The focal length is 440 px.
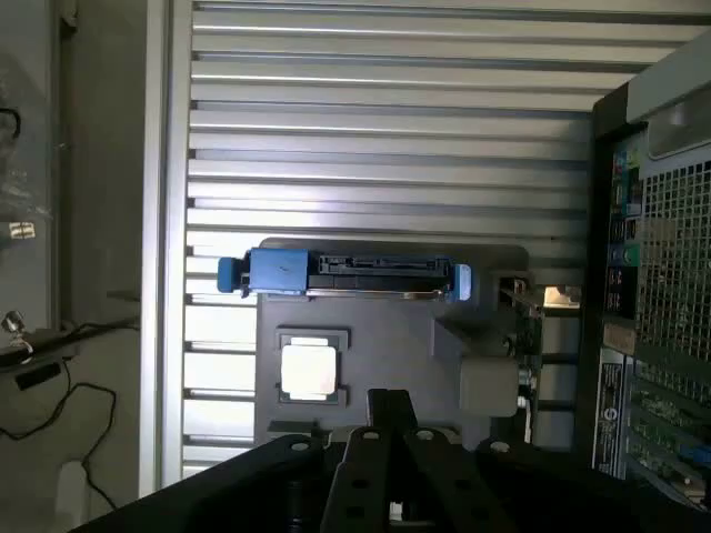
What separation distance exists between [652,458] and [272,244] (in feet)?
1.049

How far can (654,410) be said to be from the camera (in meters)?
0.304

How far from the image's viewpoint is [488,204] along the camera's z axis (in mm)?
356

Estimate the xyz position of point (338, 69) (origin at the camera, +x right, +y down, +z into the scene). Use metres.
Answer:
(-0.013, -0.166, 0.358)

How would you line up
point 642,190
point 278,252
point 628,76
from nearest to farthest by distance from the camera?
point 278,252 < point 642,190 < point 628,76

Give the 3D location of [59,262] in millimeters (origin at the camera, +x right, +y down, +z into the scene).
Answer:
(-800, -25, 1173)

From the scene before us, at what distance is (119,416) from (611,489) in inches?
56.31

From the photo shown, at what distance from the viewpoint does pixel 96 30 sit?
3.922 feet

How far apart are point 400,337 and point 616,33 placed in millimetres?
301

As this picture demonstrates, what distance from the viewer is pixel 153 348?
1.195 ft

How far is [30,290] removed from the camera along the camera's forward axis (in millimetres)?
1105

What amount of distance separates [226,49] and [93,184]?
1.044 metres

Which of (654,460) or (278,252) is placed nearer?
(278,252)

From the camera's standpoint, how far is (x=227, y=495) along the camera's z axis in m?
0.083

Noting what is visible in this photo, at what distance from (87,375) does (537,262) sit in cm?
132.2

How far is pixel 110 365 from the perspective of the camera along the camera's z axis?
1.249 m

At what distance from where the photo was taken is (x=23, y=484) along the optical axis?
126.9cm

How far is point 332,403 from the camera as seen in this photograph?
343 mm

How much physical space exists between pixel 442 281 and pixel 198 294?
0.239 metres

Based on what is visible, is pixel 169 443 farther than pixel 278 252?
Yes

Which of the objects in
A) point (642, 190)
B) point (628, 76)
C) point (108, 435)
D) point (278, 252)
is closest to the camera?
point (278, 252)

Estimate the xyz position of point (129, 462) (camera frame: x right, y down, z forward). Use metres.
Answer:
(-0.655, 0.555, 1.259)
